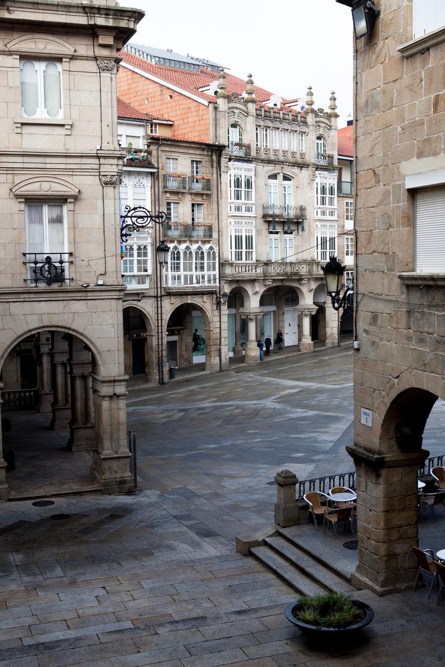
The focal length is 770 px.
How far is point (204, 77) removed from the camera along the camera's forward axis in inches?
2201

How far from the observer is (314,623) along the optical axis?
38.1 ft

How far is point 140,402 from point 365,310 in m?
27.0

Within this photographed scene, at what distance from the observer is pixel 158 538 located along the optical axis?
1805 cm

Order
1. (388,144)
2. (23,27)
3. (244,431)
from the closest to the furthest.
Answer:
(388,144), (23,27), (244,431)

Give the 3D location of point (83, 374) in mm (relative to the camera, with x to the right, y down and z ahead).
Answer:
(-4674, 1389, 26031)

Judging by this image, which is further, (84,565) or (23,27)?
(23,27)

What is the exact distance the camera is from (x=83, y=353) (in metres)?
25.6

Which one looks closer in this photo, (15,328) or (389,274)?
(389,274)

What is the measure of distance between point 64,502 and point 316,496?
7.49 meters

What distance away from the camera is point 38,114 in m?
21.0

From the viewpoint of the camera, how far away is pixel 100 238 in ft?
70.6

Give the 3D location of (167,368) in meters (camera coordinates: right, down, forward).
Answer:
(-3.26, 2.05, 45.75)

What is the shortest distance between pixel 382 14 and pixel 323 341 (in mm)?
48304

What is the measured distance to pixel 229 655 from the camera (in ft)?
38.4

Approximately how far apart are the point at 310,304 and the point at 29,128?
120ft

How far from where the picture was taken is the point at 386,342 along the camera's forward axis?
12898mm

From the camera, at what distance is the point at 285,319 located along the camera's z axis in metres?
58.4

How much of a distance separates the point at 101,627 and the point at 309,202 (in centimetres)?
4518

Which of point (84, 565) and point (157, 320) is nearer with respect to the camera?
point (84, 565)

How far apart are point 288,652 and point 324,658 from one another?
1.81 ft

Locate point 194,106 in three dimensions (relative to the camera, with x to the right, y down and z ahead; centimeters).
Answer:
(-179, -1456, 4953)

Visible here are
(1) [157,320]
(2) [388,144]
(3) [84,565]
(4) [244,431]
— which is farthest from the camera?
(1) [157,320]
